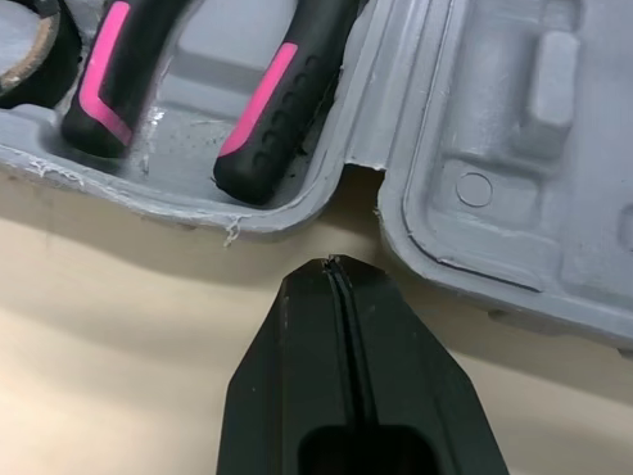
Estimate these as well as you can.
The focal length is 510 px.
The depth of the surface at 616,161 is 10 centimetres.
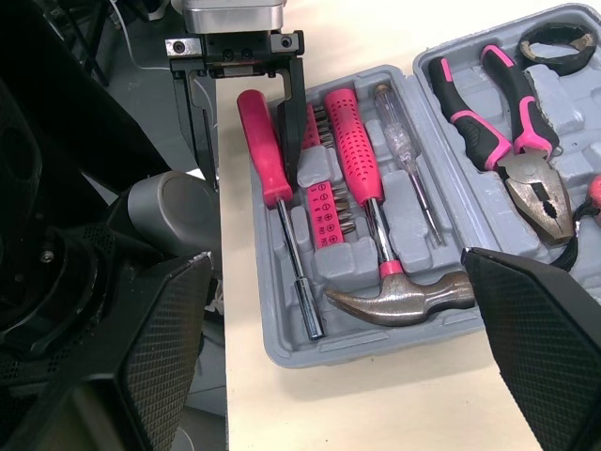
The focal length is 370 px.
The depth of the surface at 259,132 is 24 centimetres.
